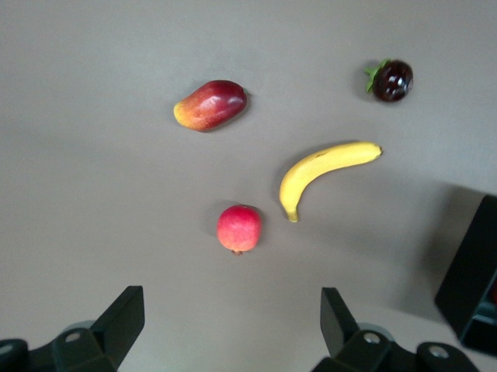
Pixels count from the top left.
Tell me which way the banana should move sideways to be centred in the frame.

Left.

Relative to the banana, is the apple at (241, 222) on the left or the right in the image?

Left.

Does the apple have a width above 6.3 inches? Return a boolean.

False

